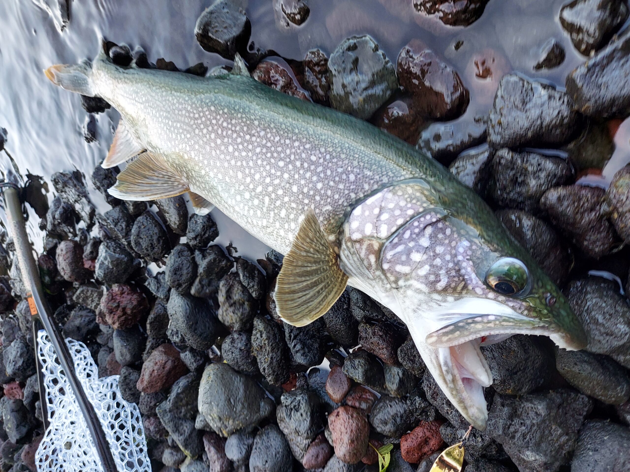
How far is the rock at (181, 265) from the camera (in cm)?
53.2
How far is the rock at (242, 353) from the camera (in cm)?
51.8
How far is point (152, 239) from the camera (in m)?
0.560
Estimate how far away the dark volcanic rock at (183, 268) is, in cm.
53.2
